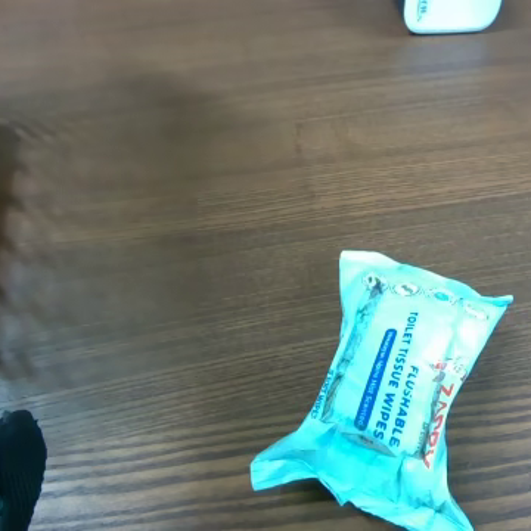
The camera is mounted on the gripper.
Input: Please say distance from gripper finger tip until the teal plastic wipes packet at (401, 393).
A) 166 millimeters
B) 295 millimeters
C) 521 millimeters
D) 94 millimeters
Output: D) 94 millimeters
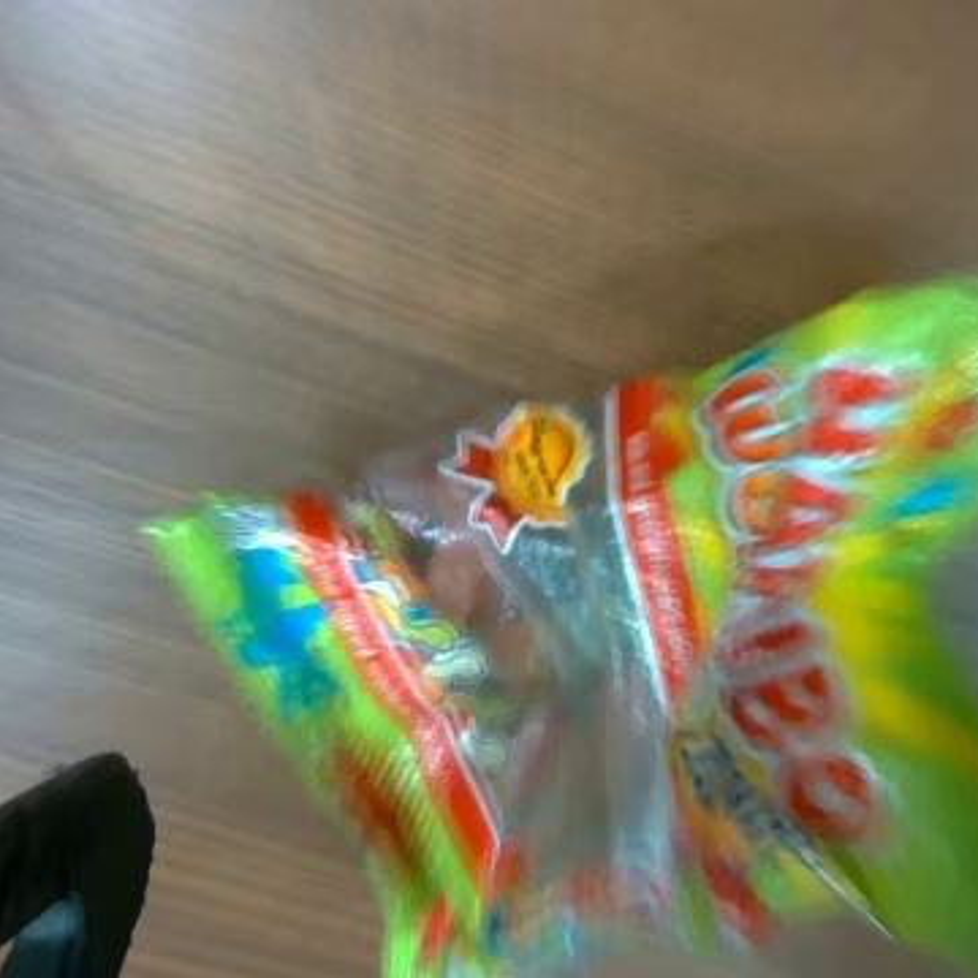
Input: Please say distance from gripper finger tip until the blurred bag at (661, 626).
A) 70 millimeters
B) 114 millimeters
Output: A) 70 millimeters
